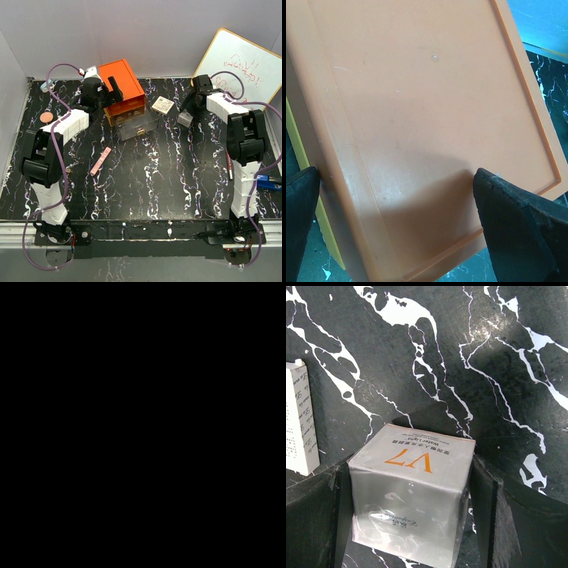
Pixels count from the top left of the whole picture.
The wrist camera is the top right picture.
[INFO] the orange drawer box at [407, 105] side-to-side offset relative to the gripper: right: 7 millimetres
[INFO] forward gap from the fingertips along the tool axis to the orange drawer box at [407, 105]: 23 millimetres
